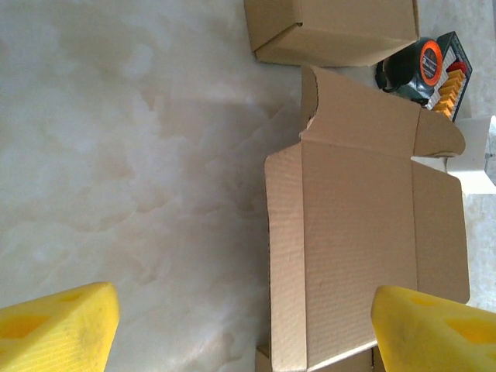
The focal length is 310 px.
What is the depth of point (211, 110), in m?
0.216
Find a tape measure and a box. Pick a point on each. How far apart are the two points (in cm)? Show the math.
Tape measure: at (408, 74), depth ≈ 30.4 cm
Box: at (364, 218), depth ≈ 23.8 cm
Offset across the image ≈ 15.7 cm
Depth offset = 30.4 - 23.8 = 6.6 cm
Distance = sqrt(offset across the image^2 + depth offset^2) = sqrt(15.7^2 + 6.6^2) = 17.0 cm
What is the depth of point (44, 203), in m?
0.161
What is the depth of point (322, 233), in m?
0.210
